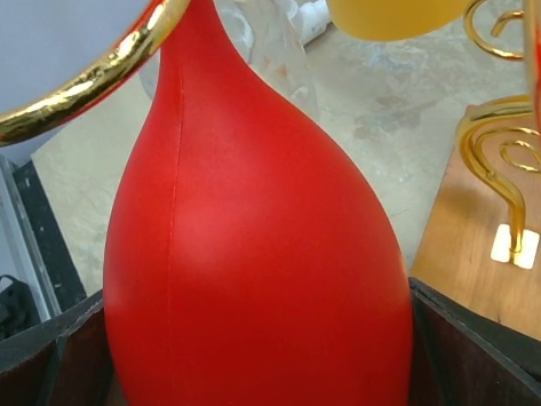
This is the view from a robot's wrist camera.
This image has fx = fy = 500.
> does the point at column 402, row 355 sit further than 2.7 in away from the lens
Yes.
> does the point at column 56, row 222 sit further than 10 in away from the lens
Yes.
> does the point at column 173, row 224 sit further than 1 in away from the lens
Yes.
> does the point at column 174, row 285 sit further than 2 in away from the lens
Yes.
